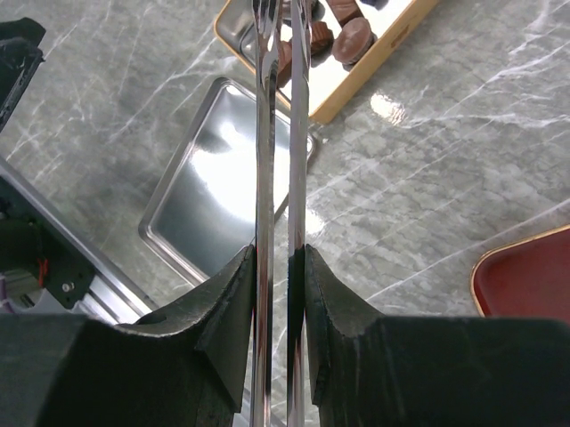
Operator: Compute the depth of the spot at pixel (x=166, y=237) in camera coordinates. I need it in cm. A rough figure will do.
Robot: approximately 38 cm
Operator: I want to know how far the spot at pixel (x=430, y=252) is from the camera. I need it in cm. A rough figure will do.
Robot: approximately 29 cm
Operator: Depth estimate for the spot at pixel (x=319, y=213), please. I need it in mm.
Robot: approximately 319 mm
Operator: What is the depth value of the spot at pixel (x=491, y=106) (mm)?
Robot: approximately 265 mm
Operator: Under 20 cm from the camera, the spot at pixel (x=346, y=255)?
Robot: nope
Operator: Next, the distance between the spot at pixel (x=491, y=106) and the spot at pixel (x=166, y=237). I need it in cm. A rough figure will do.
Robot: approximately 33 cm
